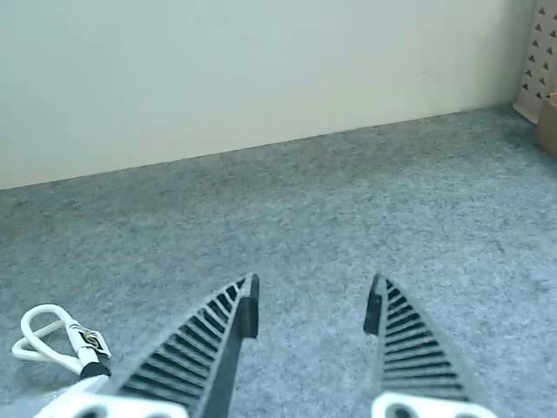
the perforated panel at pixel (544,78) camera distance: 443 millimetres
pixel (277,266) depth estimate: 334 millimetres
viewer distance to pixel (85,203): 454 millimetres
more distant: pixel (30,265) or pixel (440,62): Pixel (440,62)
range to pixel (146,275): 348 millimetres
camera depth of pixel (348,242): 345 millimetres
